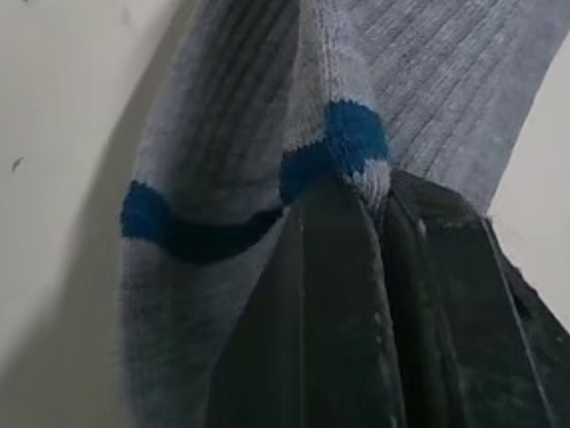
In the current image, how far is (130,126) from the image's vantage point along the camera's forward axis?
0.14m

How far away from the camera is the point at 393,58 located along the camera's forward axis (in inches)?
4.48

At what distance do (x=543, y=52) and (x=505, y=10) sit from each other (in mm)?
59

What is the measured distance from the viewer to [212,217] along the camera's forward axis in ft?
0.41

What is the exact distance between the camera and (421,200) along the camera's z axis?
0.08 m

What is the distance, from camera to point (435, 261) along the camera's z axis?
2.85 inches

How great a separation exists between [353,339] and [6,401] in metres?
0.07

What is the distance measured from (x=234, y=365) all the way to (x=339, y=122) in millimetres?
34

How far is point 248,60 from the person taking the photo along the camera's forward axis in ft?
0.43

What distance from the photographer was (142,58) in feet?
0.48

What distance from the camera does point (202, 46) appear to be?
129 mm

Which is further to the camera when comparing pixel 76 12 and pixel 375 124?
pixel 76 12

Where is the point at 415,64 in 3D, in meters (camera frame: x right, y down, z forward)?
(0.020, -0.022, 0.116)

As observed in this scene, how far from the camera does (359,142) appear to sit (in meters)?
0.09

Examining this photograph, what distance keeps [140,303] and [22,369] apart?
0.02 meters

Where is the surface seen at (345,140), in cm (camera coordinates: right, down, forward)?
(0.7, -0.9, 9.0)

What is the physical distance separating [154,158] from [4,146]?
0.03 m

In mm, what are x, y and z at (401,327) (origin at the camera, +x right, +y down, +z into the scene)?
(10, 10, 71)
